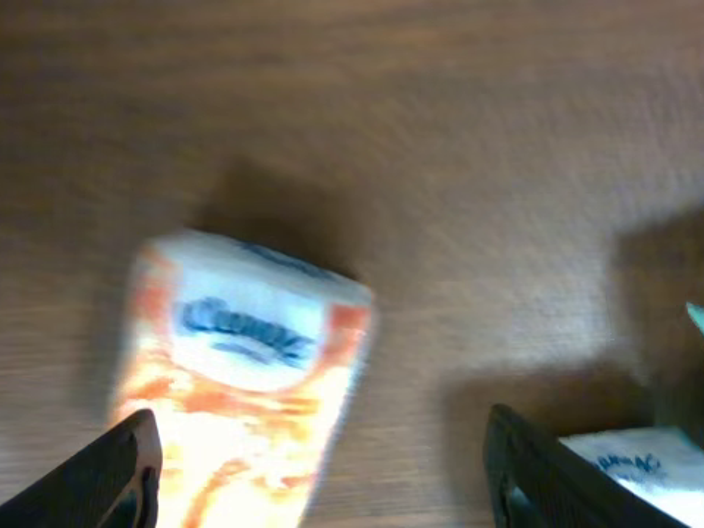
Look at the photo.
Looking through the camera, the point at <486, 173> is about 12.6 cm away.
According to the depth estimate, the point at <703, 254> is 13.2 cm from the camera.
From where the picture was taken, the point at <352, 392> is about 13.9 cm away.
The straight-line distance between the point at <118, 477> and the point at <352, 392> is 7.5 cm.
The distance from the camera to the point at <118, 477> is 7.4 cm.
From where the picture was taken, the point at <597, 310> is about 13.5 cm away.
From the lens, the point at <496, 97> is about 12.1 cm away.
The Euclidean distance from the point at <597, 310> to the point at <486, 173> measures 5.0 cm.
